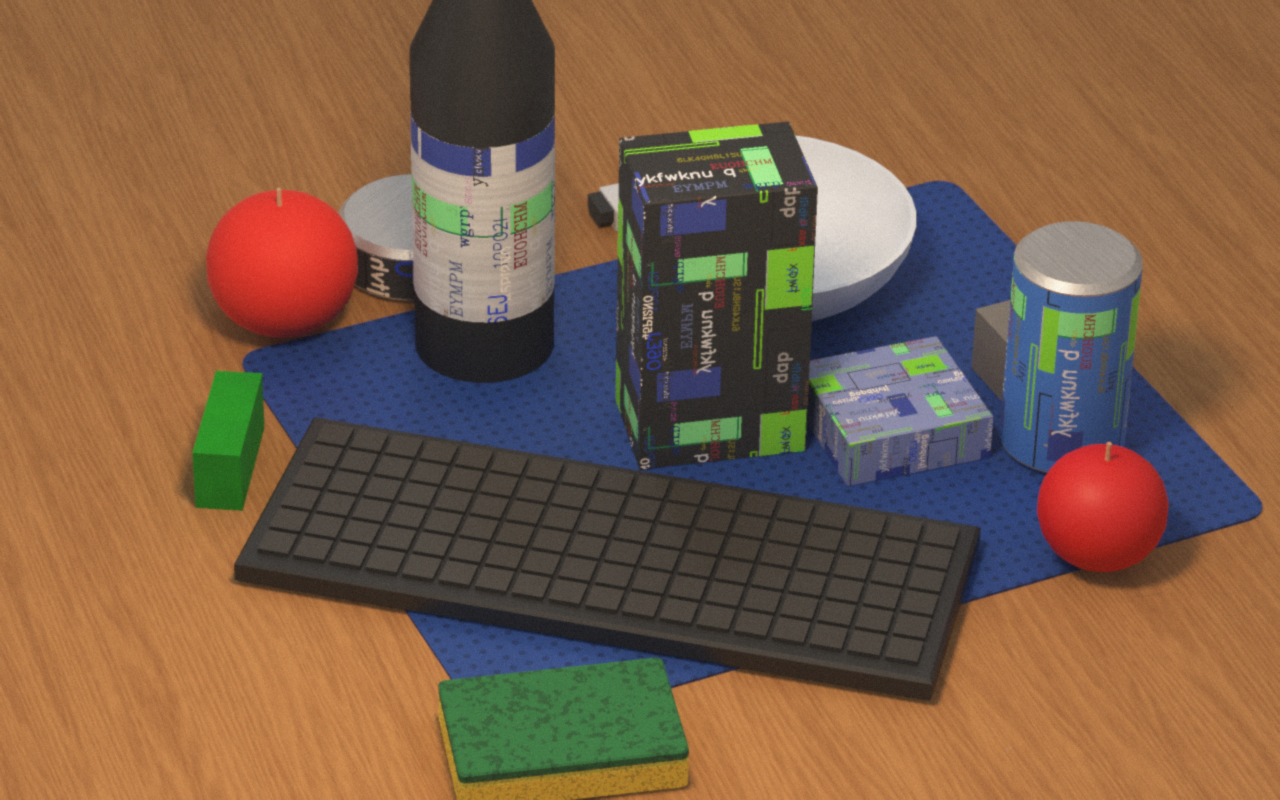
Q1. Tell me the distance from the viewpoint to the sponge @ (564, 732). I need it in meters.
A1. Depth: 2.00 metres.

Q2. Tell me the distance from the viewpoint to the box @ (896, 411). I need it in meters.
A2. Depth: 2.20 metres.

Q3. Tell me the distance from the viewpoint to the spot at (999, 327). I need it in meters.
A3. Depth: 2.25 metres.

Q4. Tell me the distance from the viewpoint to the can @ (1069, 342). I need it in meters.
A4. Depth: 2.15 metres.

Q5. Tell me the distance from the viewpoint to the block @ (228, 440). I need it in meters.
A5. Depth: 2.16 metres.

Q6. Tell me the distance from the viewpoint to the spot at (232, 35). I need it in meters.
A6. Depth: 2.56 metres.

